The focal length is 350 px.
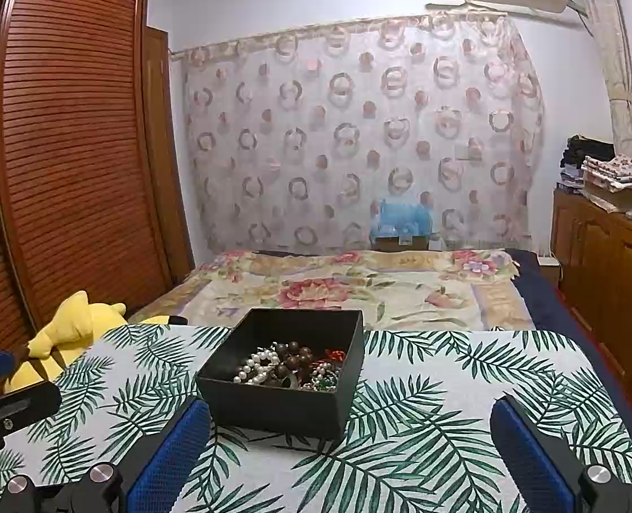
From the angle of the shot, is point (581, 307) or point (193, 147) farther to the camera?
point (193, 147)

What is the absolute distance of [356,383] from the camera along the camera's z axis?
32.0cm

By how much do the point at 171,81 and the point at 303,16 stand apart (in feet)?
3.388

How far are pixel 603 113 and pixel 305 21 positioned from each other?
1.972 m

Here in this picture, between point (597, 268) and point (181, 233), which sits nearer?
point (597, 268)

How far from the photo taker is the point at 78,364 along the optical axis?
41.3 cm

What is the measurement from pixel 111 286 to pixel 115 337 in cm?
78.5

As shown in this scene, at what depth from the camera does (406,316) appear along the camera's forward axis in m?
1.002

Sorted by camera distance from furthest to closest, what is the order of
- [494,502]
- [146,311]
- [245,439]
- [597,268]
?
[597,268] → [146,311] → [245,439] → [494,502]

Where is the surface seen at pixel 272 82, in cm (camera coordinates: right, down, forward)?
(-29.5, -112.8, 203.1)

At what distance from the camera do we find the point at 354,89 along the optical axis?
76.56 inches

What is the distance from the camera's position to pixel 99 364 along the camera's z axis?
410mm

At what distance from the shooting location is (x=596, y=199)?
1.308 meters

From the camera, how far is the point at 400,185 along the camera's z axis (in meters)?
2.074

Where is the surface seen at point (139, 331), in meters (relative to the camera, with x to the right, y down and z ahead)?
(-0.281, 0.108, 0.491)

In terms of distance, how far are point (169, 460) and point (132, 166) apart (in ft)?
4.729

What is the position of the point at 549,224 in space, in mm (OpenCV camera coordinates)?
(1477, -254, 1862)

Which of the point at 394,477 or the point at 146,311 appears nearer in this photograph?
the point at 394,477

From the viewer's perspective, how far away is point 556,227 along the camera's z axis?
180.3 centimetres

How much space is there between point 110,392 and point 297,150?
1976 mm

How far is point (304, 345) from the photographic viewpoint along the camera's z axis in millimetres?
370

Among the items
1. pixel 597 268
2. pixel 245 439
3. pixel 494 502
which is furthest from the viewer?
pixel 597 268

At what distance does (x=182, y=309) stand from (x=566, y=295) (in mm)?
2014
